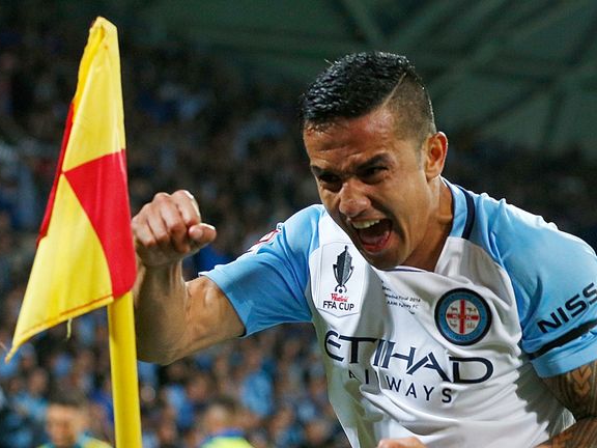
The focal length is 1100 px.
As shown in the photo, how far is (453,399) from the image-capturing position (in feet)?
9.71

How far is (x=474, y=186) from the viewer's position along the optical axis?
16.2m

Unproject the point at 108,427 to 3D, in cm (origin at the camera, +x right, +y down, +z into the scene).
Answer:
(-144, 154, 829)

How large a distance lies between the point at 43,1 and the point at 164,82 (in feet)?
8.86

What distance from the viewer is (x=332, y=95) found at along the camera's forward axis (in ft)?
9.10

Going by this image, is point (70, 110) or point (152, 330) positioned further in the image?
point (152, 330)

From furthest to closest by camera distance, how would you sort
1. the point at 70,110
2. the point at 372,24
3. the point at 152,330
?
1. the point at 372,24
2. the point at 152,330
3. the point at 70,110

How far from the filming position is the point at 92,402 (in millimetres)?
8143

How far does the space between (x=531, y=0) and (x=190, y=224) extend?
1602 cm

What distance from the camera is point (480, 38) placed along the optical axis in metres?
18.5

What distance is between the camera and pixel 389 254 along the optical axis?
2834 millimetres

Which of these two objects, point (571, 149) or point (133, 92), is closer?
point (133, 92)

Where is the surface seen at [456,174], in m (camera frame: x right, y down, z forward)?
(2.36, -0.73, 16.29)

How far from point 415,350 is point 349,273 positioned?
0.31 metres

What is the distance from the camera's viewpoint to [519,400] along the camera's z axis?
2991 millimetres

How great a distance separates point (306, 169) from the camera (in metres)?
14.6

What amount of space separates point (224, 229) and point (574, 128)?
1104 cm

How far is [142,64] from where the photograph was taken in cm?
1453

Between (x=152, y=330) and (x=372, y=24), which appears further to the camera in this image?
(x=372, y=24)

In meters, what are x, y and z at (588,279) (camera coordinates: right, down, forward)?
(0.75, 0.14, 2.81)

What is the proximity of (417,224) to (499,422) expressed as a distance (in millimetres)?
589

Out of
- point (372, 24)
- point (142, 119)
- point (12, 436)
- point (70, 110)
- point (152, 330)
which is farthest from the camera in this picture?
point (372, 24)

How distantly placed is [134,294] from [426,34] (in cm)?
1614
